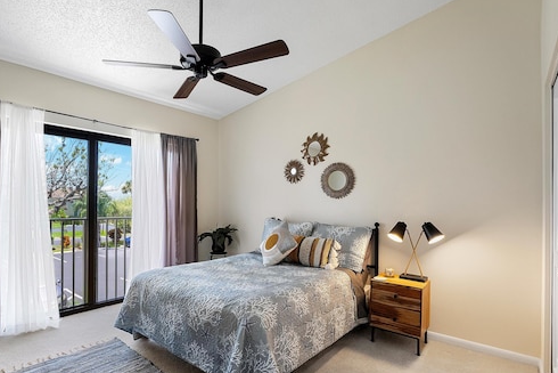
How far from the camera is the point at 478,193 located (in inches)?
116

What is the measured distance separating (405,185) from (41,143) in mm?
3820

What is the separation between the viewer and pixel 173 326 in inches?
85.9

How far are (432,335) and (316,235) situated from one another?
1459mm

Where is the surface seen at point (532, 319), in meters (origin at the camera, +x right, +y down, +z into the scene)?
(2.06, 1.11, 2.70)

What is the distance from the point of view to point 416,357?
2685 mm

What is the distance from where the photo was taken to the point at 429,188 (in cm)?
317

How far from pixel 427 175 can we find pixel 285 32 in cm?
201

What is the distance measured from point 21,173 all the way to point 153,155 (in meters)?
1.53

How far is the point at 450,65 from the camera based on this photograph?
3.15m

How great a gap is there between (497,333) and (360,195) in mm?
1702

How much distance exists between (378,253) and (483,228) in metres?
0.95

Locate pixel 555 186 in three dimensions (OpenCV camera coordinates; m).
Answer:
(1.91, 0.01, 2.37)

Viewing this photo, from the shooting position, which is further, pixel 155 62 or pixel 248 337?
pixel 155 62

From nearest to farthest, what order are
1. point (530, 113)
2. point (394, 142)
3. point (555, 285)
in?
1. point (555, 285)
2. point (530, 113)
3. point (394, 142)

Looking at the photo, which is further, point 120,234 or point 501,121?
point 120,234

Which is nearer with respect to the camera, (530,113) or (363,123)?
(530,113)

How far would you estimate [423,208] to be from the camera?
3194 millimetres

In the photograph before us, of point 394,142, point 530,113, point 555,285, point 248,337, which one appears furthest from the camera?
point 394,142

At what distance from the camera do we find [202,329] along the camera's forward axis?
1998mm

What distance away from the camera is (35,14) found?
2.34 metres

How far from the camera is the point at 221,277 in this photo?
252 cm

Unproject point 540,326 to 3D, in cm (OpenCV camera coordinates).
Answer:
(210, 115, 268)
